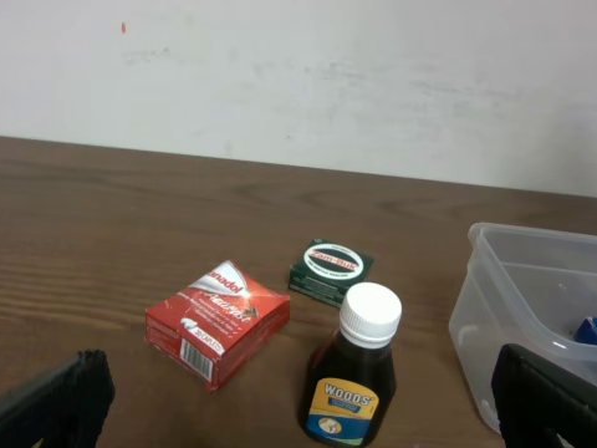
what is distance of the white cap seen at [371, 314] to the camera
Roughly 7.9 inches.

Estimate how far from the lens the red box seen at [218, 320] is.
That's 11.2 inches.

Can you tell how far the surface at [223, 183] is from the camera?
The surface at [223, 183] sits about 21.6 inches away.

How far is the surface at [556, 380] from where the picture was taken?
Somewhere near 2.9 inches.

